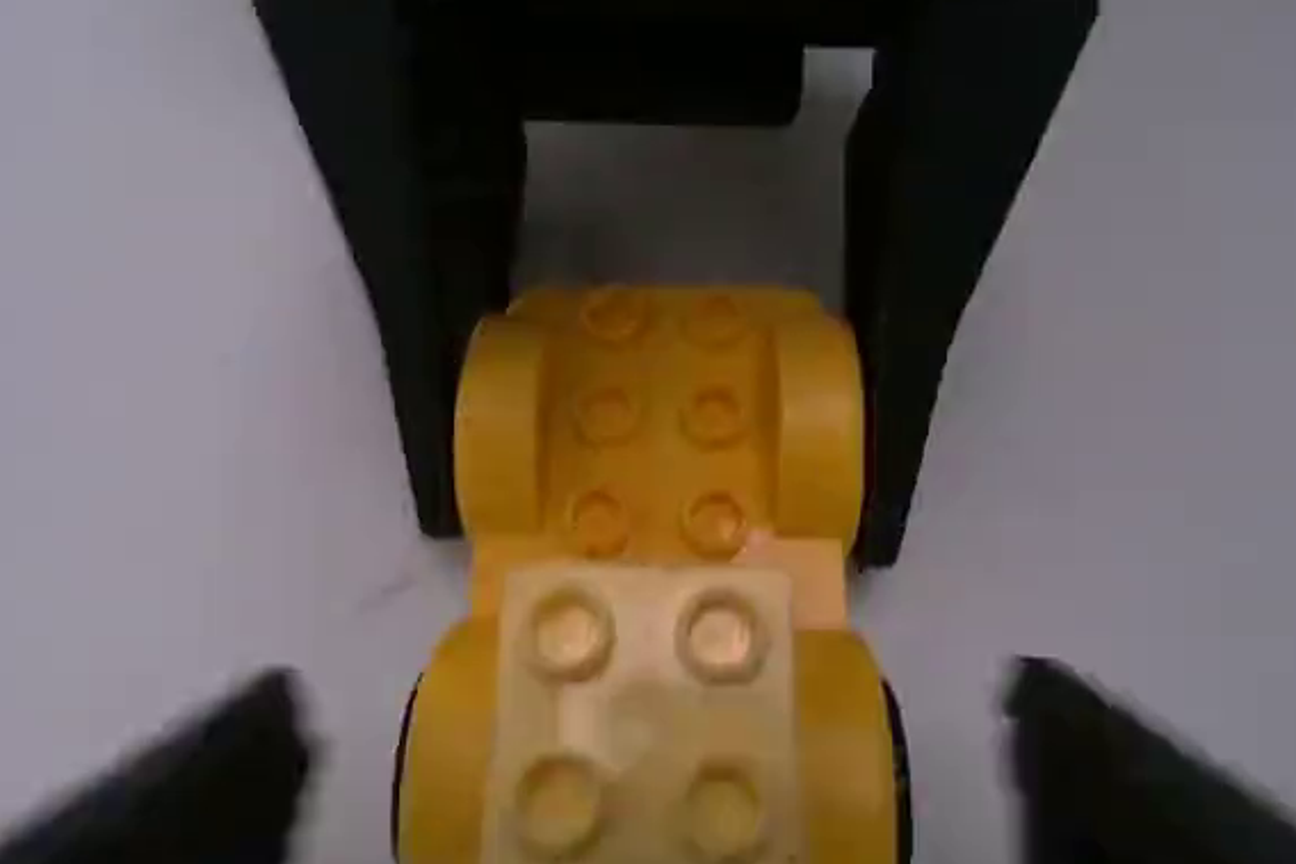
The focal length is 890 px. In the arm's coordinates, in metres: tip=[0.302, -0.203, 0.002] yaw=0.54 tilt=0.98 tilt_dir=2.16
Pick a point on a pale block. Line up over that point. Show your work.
Pale block: pixel (649, 710)
Spot straight below the gripper: (663, 718)
Gap right in the image ~ -0.002 m
Gap up in the image ~ 0.001 m
Image right, in the arm's axes = (cos(yaw), sin(yaw)) = (cos(0.54), sin(0.54)) = (0.858, 0.514)
Image up, in the arm's axes = (-sin(yaw), cos(yaw)) = (-0.514, 0.858)
Move = gap right * image right + gap up * image up = -0.002 * (0.858, 0.514) + 0.001 * (-0.514, 0.858) = (-0.002, 0.000) m
Target = tip + move = (0.302, -0.203) + (-0.002, 0.000) = (0.300, -0.203) m
Length of the move = sqrt((-0.002)**2 + 0.000**2) = 0.002 m
Already lined up (within 0.02 m)? 0.002 < 0.02, so yes
